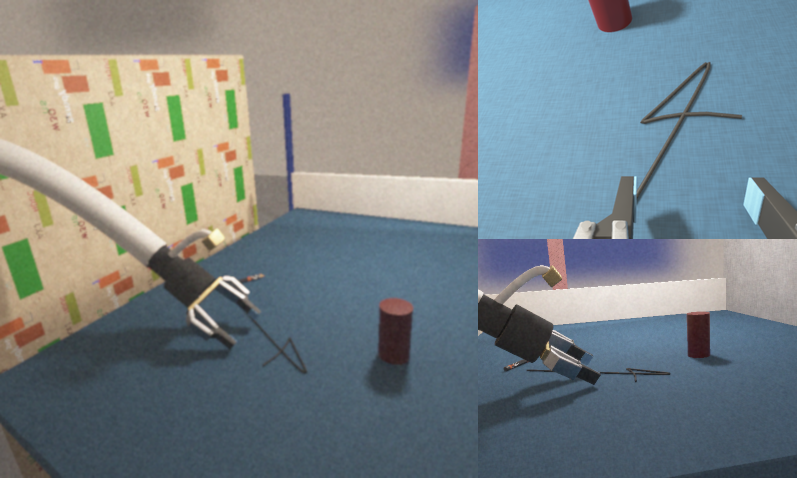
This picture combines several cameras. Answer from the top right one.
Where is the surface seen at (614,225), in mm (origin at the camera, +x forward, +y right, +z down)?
(101, -10, 47)

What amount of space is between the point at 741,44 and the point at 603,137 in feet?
0.55

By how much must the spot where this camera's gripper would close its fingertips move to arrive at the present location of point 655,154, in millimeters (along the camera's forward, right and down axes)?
(39, -19, -17)

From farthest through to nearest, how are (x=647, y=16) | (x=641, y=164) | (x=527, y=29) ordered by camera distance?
(x=527, y=29) > (x=647, y=16) > (x=641, y=164)

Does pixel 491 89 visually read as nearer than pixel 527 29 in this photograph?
Yes

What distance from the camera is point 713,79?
0.21 metres

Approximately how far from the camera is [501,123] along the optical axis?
0.23 metres

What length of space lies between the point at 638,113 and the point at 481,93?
0.19 m

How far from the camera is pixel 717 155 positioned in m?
0.17

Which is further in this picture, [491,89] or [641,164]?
[491,89]

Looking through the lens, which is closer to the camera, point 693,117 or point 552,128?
point 693,117

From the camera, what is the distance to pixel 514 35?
12.72 inches

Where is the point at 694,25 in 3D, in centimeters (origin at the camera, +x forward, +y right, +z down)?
(26.4, 6.5, -10.8)

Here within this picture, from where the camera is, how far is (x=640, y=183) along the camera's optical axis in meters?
0.17

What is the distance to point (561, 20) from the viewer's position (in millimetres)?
322

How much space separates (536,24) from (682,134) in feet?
0.90

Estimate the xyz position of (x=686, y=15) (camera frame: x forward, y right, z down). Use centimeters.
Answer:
(27.7, 5.9, -12.6)

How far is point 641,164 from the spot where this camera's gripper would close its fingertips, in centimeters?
4.8

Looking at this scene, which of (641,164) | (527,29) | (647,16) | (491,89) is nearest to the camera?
(641,164)

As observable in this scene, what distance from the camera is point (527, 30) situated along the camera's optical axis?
32.4 cm

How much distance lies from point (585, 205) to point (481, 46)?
28.9 centimetres

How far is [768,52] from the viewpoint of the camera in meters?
0.22

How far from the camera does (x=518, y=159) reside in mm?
204

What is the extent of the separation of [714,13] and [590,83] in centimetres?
16.8

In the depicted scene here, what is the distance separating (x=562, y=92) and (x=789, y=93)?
21.3 cm
